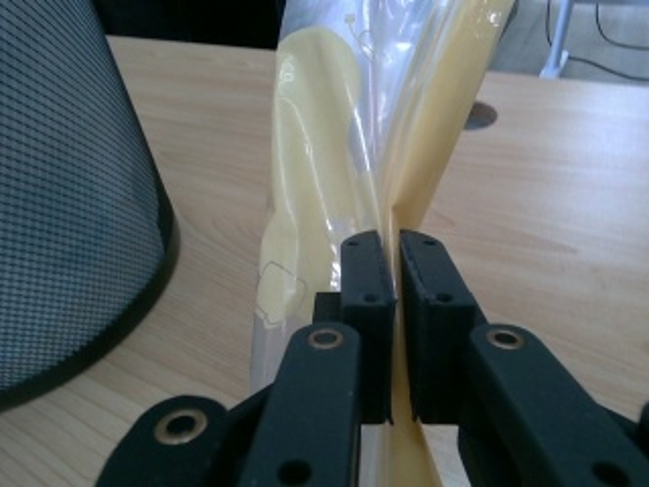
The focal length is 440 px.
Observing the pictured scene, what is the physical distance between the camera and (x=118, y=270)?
23.6 cm

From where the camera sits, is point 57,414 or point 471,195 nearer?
point 57,414

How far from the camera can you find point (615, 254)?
237 mm

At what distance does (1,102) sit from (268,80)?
1.064 ft

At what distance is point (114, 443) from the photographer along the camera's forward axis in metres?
0.206

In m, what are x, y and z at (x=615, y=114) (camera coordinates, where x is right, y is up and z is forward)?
(0.230, 0.102, 0.332)

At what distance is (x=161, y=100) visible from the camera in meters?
0.459

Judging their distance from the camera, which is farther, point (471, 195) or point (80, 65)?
point (471, 195)

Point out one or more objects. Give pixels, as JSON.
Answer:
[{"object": "yellow bag", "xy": [368, 130]}]

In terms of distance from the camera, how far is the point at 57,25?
18.0cm

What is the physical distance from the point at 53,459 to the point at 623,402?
0.254 metres

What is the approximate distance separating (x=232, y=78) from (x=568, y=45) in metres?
1.847

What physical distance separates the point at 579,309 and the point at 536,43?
1996mm

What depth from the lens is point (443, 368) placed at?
7.1 cm

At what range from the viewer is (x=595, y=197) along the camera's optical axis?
0.887 feet

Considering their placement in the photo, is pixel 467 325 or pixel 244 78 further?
pixel 244 78

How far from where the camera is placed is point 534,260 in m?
0.241

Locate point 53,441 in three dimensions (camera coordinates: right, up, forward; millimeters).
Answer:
(-125, -92, 211)
